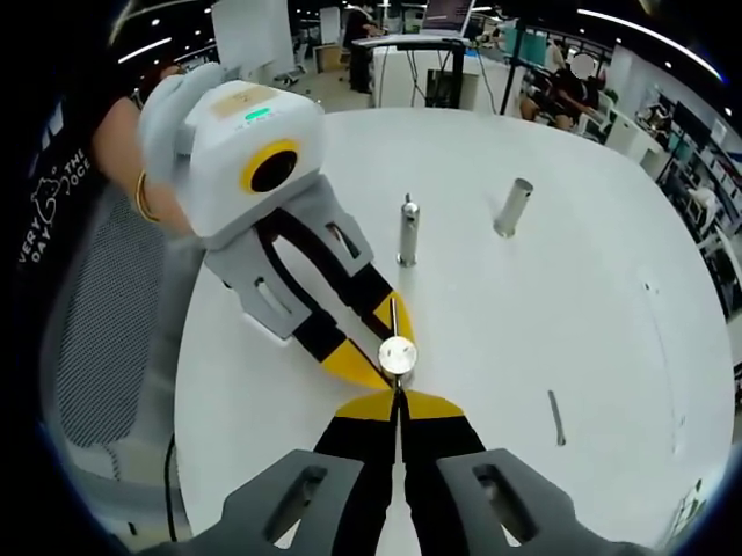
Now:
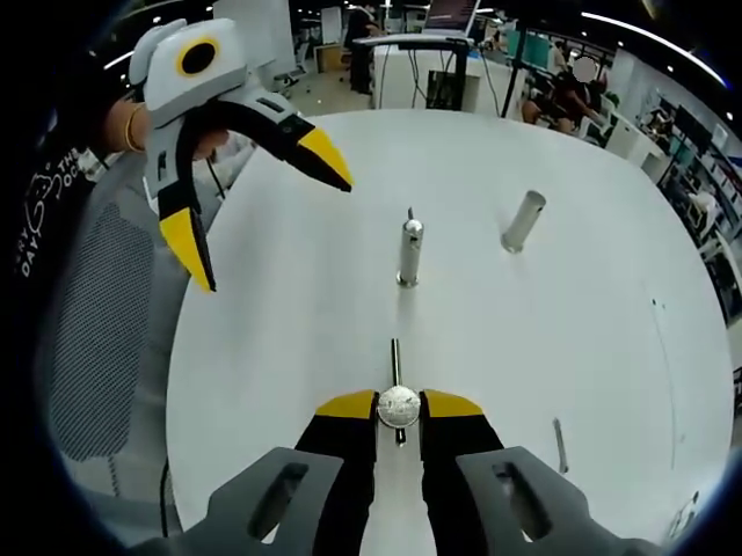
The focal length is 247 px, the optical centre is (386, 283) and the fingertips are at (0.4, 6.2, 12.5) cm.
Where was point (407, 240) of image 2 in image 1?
[405, 221]
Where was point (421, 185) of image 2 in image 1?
[419, 177]
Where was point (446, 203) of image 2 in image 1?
[442, 191]
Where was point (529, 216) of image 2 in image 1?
[518, 201]
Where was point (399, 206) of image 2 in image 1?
[398, 195]
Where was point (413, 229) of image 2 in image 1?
[410, 211]
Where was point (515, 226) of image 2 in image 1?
[506, 212]
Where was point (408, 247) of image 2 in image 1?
[406, 227]
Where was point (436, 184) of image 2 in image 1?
[432, 175]
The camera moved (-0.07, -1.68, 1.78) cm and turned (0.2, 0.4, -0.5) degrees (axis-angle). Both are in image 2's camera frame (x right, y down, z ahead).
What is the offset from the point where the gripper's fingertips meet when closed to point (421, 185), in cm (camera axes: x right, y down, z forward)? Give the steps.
In image 1: (419, 177)
Lens distortion: small
Corrected for the turn = (419, 177) rotated by (-0.2, -0.4, 0.5) degrees = (418, 178)
Parallax in y = 178 - 185 = -7 px, too small to triangulate
Estimated depth: about 27.3 cm
Right of the camera: about 4.1 cm
Down from the camera: about -11.5 cm
Offset = (right, down, depth) - fingertips = (4.1, -11.5, 27.3) - (0.4, 6.2, 12.5) = (3.7, -17.7, 14.8) cm
Between the fingers? no
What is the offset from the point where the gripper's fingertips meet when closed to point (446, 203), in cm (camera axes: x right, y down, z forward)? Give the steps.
In image 1: (442, 191)
Lens distortion: small
Corrected for the turn = (442, 191) rotated by (-0.2, -0.4, 0.5) degrees = (441, 193)
Parallax in y = 193 - 203 = -10 px
Pixels from centre = 193 - 283 = -90 px
Depth = (focal length * move down - pixels from centre * move ahead) / parallax = (247 * (-1.68) - (-90) * 1.78) / (-10) = (-414.96 - (-160.2)) / (-10) = -254.76 / (-10) = 25.5 cm
Right of the camera: about 6.6 cm
Down from the camera: about -8.8 cm
Offset = (right, down, depth) - fingertips = (6.6, -8.8, 25.5) - (0.4, 6.2, 12.5) = (6.2, -15.0, 13.0) cm
Between the fingers? no
